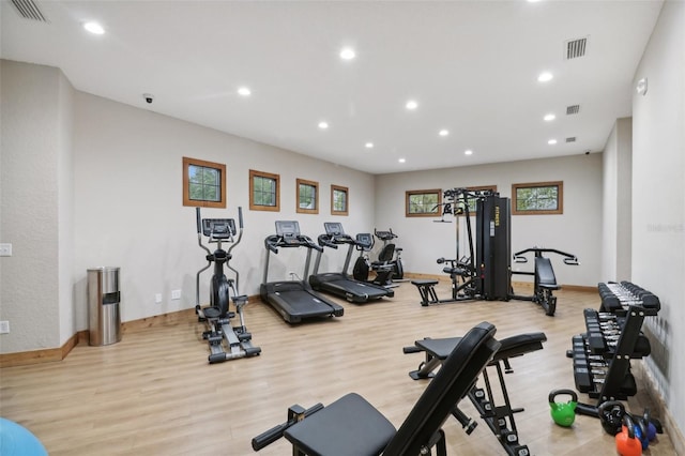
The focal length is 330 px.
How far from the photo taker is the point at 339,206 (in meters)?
8.65

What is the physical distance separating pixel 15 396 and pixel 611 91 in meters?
6.77

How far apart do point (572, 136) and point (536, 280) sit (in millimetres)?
2658

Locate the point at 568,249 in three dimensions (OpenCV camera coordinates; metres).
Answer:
(5.06, 0.49, 7.41)

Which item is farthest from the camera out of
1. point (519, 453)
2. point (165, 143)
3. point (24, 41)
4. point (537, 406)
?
point (165, 143)

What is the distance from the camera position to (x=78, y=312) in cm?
391

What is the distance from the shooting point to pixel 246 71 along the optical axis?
11.6 ft

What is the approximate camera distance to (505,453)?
76.9 inches

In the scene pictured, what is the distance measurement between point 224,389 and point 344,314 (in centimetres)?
275

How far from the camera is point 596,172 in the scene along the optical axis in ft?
23.4

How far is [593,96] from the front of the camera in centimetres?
420

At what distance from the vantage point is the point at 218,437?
213 centimetres

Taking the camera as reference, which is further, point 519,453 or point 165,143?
point 165,143

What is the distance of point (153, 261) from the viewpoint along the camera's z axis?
4711 mm

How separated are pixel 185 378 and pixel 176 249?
8.15 feet

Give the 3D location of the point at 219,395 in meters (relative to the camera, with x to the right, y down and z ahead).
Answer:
(-0.99, 1.36, 2.68)

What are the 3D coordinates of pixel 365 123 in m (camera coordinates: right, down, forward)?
(0.37, -1.67, 5.30)

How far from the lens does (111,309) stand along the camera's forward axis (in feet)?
13.0

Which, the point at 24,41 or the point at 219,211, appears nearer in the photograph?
the point at 24,41

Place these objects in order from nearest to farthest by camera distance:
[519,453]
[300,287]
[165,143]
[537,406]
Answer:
[519,453] → [537,406] → [165,143] → [300,287]

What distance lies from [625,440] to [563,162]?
23.1 feet

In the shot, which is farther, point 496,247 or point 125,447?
point 496,247

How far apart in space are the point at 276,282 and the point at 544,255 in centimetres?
608
